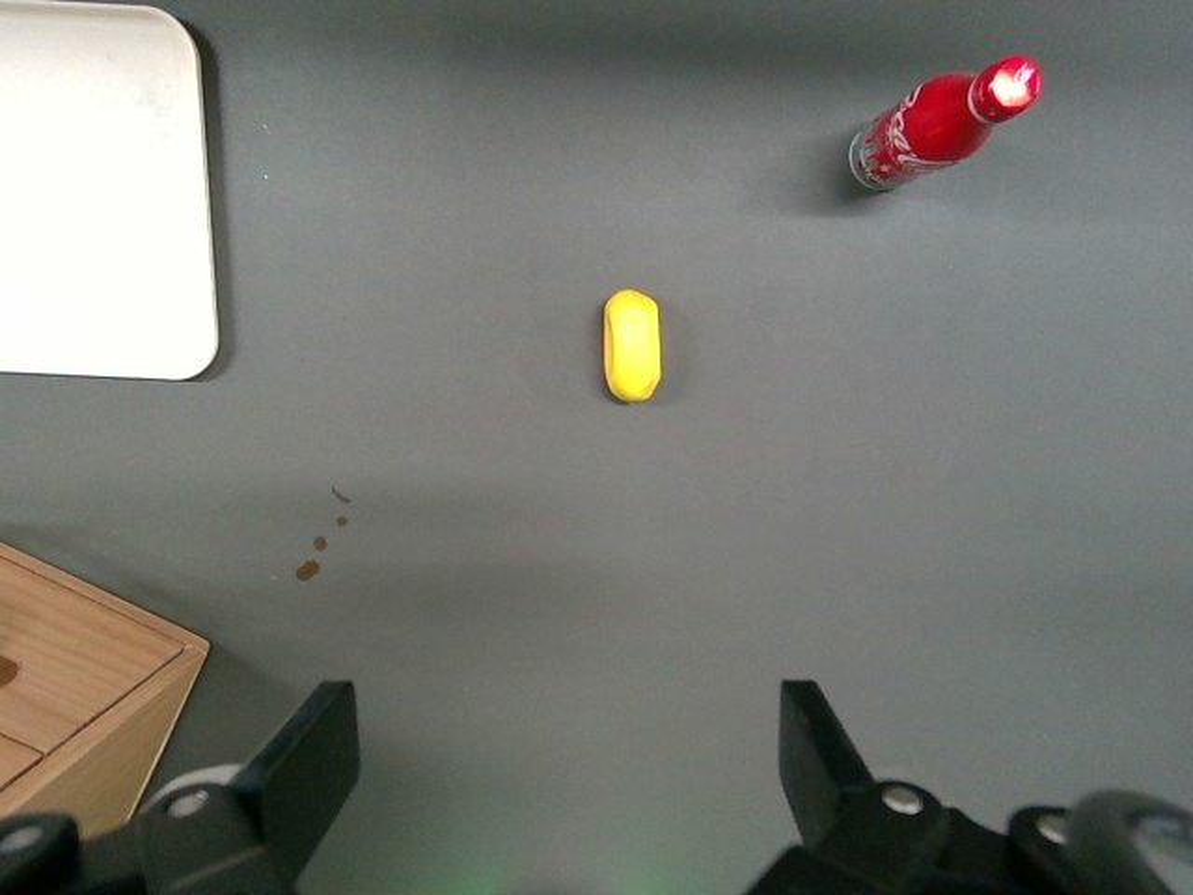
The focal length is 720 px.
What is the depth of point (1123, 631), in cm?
61.0
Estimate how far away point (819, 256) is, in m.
0.548
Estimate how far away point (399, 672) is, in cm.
61.8
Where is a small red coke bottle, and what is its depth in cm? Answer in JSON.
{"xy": [951, 112], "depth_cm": 39.4}
